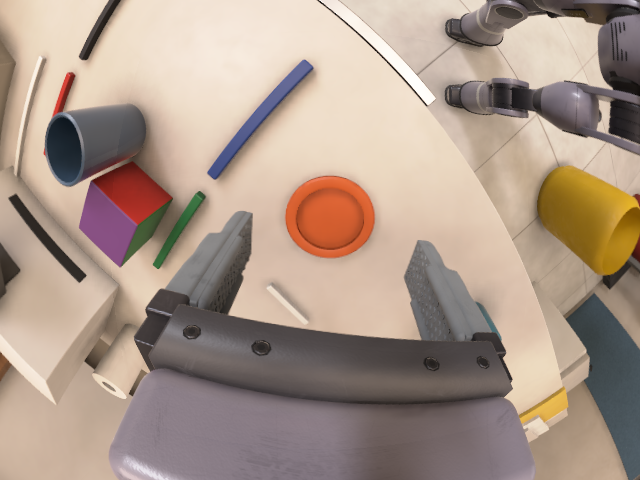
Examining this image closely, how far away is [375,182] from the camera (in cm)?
24.7

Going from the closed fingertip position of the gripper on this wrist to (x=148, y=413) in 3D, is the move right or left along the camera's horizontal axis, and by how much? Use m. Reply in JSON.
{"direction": "left", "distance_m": 0.041}

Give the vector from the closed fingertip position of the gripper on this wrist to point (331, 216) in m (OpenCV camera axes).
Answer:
(0.004, -0.028, 0.113)

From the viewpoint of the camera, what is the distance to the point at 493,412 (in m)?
0.045

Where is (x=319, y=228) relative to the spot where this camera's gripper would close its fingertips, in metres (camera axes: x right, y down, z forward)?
(-0.008, -0.016, 0.120)

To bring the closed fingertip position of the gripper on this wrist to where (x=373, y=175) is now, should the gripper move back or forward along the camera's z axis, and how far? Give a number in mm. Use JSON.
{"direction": "forward", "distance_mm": 91}

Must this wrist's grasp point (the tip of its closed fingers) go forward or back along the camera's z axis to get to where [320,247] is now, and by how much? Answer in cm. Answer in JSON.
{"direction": "forward", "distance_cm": 12.8}

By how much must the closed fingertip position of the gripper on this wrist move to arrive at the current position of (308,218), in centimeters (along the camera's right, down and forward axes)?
(-1.9, -2.6, 11.5)

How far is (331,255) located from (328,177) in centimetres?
8.4

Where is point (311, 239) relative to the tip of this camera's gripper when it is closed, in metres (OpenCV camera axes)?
(-0.017, -0.005, 0.127)

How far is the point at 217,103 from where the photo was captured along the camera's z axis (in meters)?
0.214

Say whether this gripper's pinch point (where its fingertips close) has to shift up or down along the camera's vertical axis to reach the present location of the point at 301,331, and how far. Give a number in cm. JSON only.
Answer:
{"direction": "down", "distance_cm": 1.9}

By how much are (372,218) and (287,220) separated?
0.084 metres

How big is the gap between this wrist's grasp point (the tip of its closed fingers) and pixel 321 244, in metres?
0.130

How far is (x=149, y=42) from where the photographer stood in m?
0.177

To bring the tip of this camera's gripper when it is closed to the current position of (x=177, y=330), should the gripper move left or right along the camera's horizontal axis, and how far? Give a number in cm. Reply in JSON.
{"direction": "left", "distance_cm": 4.3}

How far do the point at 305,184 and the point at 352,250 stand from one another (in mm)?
85

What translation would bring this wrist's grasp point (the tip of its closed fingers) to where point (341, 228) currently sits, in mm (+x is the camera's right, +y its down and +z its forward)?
(14, -16, 119)

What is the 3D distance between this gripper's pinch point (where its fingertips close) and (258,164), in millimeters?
135

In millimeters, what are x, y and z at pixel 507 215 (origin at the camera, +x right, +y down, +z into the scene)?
(970, -127, 1140)
